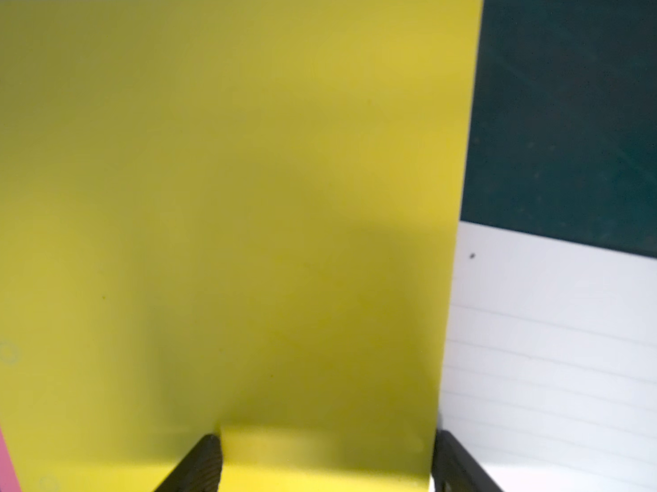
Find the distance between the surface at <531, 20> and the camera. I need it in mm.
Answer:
approximately 69 mm
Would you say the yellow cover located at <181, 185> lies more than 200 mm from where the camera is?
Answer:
no
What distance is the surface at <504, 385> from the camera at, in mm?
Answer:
approximately 88 mm
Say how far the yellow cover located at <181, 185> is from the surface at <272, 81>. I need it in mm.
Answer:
approximately 35 mm
